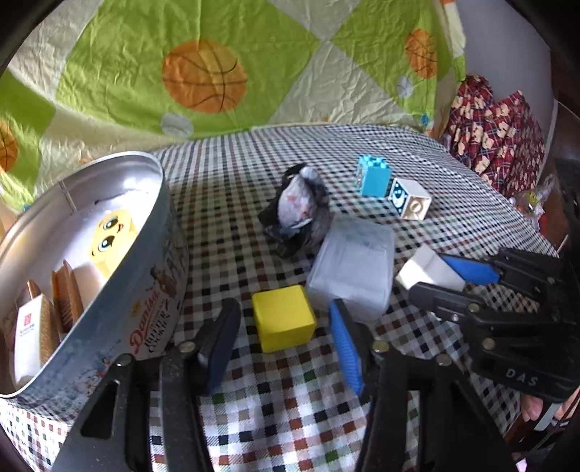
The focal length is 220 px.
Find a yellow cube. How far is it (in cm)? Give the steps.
Pixel: (285, 318)
Edge pixels: (256, 324), (313, 311)
Span in pixels = √((313 - 256)² + (324 - 311)²) = 58 px
Actual span ≈ 3.0 cm
Distance from the camera = focal length · actual span / span in pixels = 220 · 3.0 / 58 = 11.4 cm
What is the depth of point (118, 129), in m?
0.295
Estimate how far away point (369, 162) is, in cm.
22.3
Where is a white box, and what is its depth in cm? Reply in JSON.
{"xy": [409, 199], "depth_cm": 19.8}
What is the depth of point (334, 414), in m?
0.092
